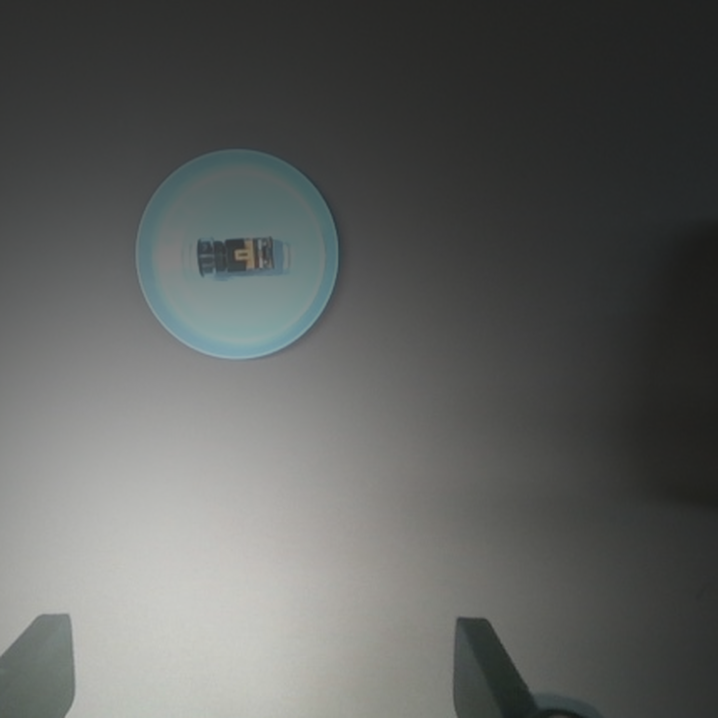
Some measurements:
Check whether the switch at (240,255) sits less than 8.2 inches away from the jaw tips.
No
